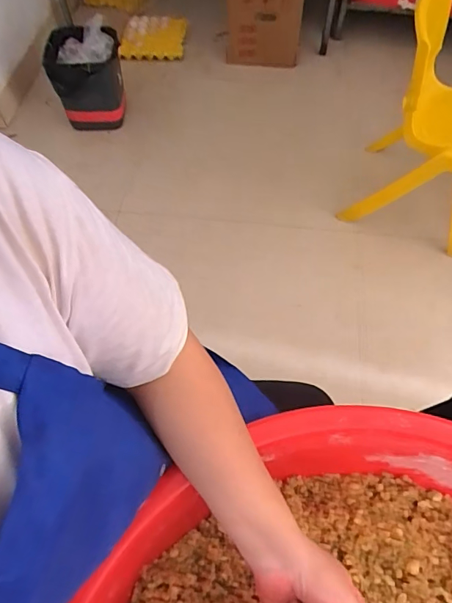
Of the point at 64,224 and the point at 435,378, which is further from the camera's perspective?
the point at 435,378

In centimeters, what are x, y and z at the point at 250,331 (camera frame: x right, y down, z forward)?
(7.2, 8.9, 128.0)

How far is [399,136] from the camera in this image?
1.505m

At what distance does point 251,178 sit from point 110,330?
1261mm

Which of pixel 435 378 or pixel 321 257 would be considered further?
pixel 321 257

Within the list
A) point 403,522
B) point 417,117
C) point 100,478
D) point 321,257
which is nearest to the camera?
point 100,478

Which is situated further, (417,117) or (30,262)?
(417,117)

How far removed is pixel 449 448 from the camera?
0.474m

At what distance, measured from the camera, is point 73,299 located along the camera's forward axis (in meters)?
0.293

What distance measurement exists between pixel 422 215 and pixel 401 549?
1.034 m

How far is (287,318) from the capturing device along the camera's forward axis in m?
1.287

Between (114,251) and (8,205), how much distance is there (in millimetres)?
100

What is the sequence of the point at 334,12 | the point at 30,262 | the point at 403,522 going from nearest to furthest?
the point at 30,262 < the point at 403,522 < the point at 334,12

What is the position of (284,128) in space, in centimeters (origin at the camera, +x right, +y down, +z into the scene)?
(22.0, -65.2, 164.4)

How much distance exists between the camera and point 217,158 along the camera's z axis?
1.549 meters

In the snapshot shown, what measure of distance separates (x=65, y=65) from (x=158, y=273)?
130.2cm

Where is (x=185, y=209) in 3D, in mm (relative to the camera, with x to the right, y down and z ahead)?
(-139, -314, 1486)

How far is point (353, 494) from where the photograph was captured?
1.732ft

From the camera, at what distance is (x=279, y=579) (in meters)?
0.392

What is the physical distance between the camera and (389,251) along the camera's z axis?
1351mm

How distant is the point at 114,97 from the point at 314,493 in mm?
1433

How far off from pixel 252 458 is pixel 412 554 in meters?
0.236

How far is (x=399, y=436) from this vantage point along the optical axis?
0.480 meters
